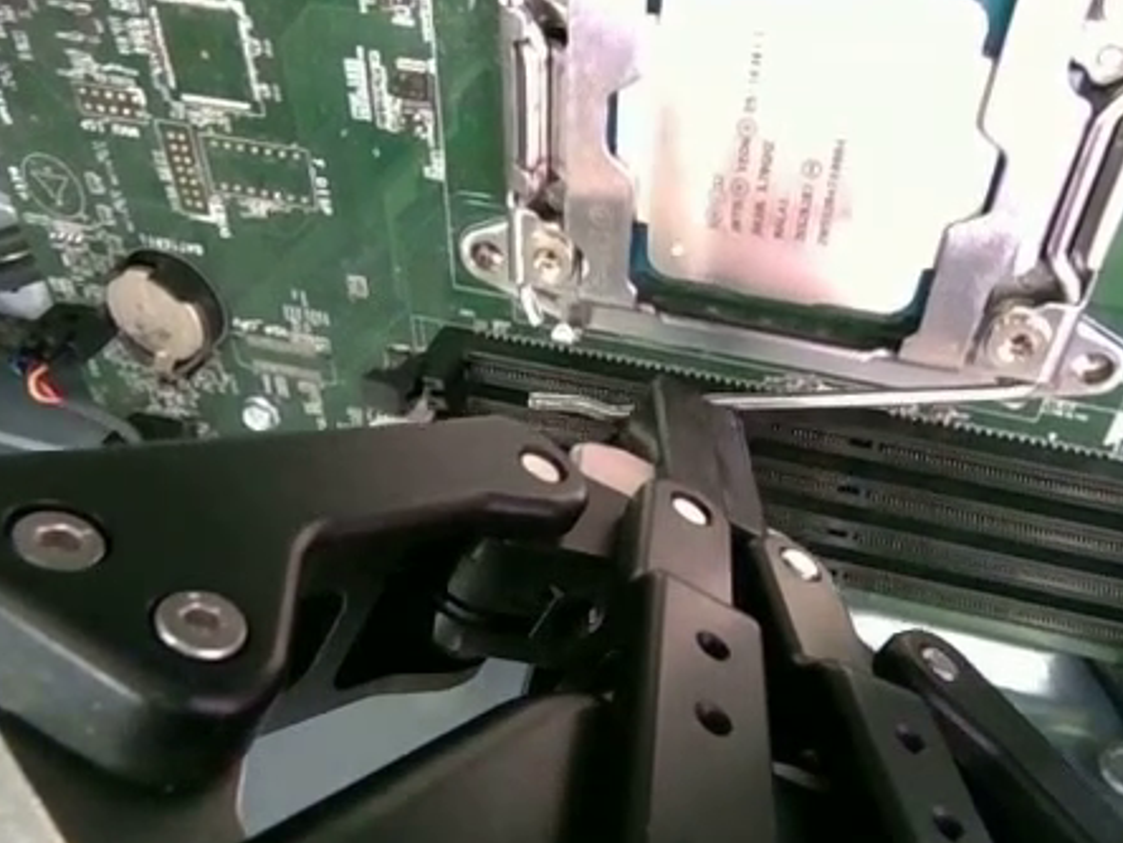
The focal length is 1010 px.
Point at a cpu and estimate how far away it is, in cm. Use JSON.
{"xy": [813, 132], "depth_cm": 12.8}
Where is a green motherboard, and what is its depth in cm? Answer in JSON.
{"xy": [282, 183], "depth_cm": 16.7}
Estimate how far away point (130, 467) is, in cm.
8.4
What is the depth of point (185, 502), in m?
0.083
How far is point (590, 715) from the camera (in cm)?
9.0
